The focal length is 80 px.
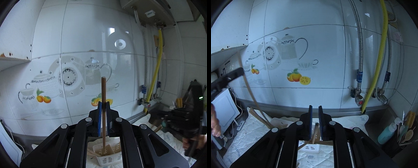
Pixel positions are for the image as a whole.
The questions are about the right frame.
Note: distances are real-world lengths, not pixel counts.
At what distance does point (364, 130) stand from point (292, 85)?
444 mm

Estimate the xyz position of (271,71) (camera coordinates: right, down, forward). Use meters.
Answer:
(-0.190, -0.073, 0.313)

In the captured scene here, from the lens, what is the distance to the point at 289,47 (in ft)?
0.860

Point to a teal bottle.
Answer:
[387,134]

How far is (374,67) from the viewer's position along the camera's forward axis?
0.824 ft

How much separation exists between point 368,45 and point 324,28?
17.7 cm

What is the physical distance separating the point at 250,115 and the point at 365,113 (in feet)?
2.414

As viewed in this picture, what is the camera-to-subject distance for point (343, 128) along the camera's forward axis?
2.60 inches

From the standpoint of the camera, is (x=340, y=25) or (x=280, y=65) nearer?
(x=340, y=25)

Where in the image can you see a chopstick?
[315,132]

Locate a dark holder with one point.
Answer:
(397, 144)

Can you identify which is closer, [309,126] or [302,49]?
[309,126]

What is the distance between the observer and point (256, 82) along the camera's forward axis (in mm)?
349

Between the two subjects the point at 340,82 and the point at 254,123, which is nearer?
the point at 340,82

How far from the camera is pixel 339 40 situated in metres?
0.233

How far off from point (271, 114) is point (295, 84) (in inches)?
10.13

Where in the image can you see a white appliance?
[225,110]

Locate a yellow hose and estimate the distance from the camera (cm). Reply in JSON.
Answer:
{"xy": [378, 64], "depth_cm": 20.1}

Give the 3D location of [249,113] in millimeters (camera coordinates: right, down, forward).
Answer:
(-494, 192, 431)

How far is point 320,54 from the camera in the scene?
26.4 cm

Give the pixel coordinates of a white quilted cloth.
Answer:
(249, 135)

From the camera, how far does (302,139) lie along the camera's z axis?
64mm

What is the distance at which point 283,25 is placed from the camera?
8.68 inches
